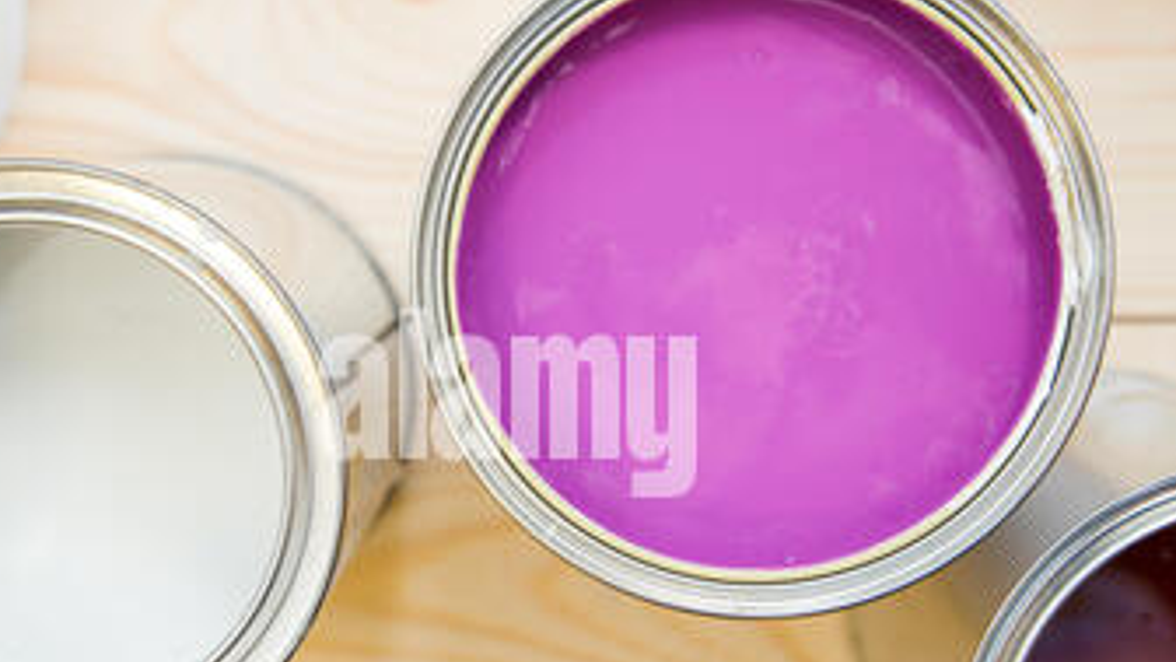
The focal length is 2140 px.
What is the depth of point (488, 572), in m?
0.410
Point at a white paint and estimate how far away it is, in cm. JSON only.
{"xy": [36, 474], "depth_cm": 35.1}
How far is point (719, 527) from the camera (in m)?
0.343
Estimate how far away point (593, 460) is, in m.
0.346
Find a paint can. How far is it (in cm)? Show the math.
Position in the image: (750, 246)
Edge pixels: (519, 29), (995, 520)
Apparent span = sqrt((995 - 519)**2 + (520 - 29)**2) = 684 px
Actual span ~ 10.8 cm
Depth = focal length * actual span / apparent span = 2140 * 10.8 / 684 = 33.8 cm
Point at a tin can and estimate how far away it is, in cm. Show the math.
Position in the image: (1072, 260)
Edge pixels: (505, 506), (1023, 36)
Apparent span = sqrt((1023 - 505)**2 + (506 - 36)**2) = 699 px
Actual span ~ 10.8 cm
Depth = focal length * actual span / apparent span = 2140 * 10.8 / 699 = 33.1 cm
